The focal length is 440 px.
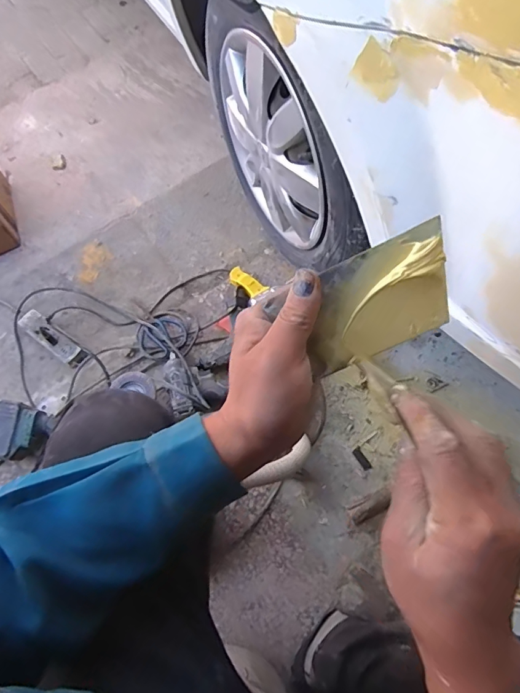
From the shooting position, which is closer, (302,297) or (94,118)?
(302,297)

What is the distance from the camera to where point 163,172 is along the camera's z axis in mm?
1207

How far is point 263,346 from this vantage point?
301mm

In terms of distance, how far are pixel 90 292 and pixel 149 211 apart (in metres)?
0.27

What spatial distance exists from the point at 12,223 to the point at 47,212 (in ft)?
0.33

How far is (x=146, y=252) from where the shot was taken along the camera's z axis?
1095mm

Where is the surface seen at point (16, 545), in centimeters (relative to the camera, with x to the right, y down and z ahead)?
(-16.5, 13.4, 29.9)

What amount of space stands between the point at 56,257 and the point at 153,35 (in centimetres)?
111.9

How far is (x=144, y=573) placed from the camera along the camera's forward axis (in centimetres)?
33.7

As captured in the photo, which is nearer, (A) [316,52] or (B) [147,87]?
(A) [316,52]

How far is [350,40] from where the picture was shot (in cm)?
41.8

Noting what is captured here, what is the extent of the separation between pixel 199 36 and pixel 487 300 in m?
0.74

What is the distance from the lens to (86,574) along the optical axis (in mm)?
321

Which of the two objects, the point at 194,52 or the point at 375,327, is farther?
the point at 194,52

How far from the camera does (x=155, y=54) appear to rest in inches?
63.38

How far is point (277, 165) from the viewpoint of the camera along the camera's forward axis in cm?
77.5

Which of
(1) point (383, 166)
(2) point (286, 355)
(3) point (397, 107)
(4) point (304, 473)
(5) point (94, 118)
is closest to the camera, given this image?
(2) point (286, 355)

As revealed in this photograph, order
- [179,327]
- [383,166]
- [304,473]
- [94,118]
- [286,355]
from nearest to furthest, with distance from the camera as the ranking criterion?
[286,355], [383,166], [304,473], [179,327], [94,118]

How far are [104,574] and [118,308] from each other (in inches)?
31.31

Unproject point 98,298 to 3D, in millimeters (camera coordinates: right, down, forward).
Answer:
(-386, -115, 1053)

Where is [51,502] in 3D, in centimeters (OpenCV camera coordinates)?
(-14.9, 11.2, 31.5)

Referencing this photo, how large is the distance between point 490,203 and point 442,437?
25.7 cm

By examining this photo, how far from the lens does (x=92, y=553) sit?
32.1 centimetres
